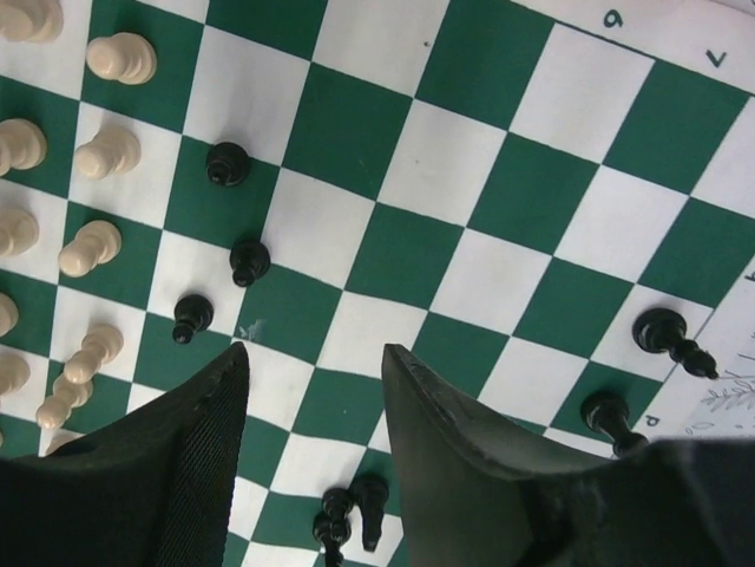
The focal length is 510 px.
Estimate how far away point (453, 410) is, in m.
0.091
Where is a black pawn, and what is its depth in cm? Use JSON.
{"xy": [194, 310], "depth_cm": 20.2}
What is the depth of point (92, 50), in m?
0.148
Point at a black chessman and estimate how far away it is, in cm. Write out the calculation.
Location: (658, 325)
Opposite edges: (636, 319), (714, 359)
Size in pixels = √((714 − 636)² + (359 − 319)²) = 88 px
Actual size ≈ 3.2 cm
Depth = focal length × actual size ÷ size in pixels = 510 × 3.2 ÷ 88 = 18.5 cm
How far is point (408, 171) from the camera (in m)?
0.185
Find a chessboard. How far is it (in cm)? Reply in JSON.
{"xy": [531, 171], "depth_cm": 18.4}
